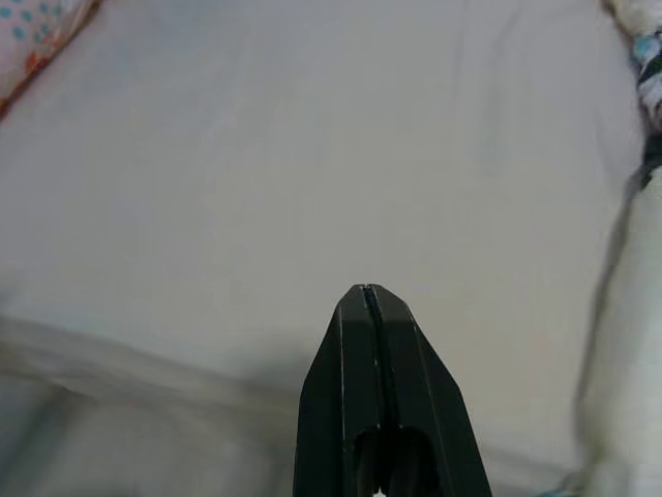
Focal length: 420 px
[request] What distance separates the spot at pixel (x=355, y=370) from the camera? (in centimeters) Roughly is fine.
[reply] Somewhere near 7 centimeters.
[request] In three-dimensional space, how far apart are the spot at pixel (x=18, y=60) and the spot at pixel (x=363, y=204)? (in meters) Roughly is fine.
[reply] Around 0.51 meters, point to point.
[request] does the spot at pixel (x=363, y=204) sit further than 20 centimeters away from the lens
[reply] Yes.
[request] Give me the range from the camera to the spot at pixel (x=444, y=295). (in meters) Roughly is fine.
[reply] 0.36 meters or so.
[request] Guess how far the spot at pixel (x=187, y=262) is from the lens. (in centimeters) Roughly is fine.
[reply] 40 centimeters.
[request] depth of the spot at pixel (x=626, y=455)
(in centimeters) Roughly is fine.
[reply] Its depth is about 28 centimeters.
